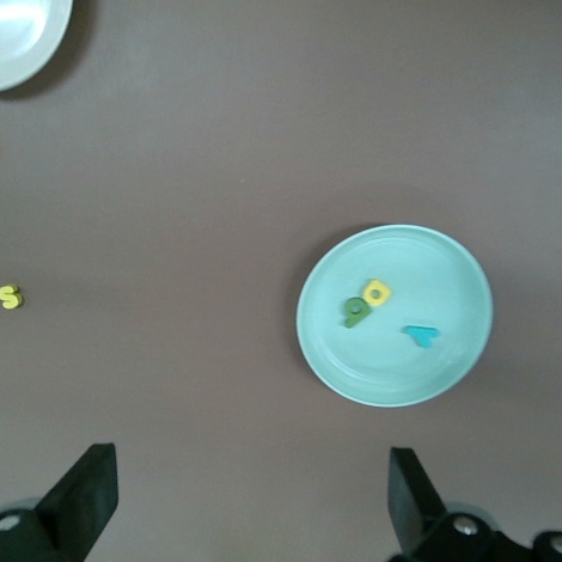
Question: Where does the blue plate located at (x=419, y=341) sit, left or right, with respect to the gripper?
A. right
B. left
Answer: A. right

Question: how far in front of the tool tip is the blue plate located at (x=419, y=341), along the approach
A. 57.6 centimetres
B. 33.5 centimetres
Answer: B. 33.5 centimetres

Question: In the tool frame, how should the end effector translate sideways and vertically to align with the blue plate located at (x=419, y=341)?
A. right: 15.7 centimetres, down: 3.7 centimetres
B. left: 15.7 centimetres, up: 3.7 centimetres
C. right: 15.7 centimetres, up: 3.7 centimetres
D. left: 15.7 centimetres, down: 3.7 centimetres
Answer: A. right: 15.7 centimetres, down: 3.7 centimetres

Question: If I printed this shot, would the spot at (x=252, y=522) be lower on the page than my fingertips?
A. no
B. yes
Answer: B. yes

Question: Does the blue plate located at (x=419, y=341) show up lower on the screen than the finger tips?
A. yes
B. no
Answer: B. no

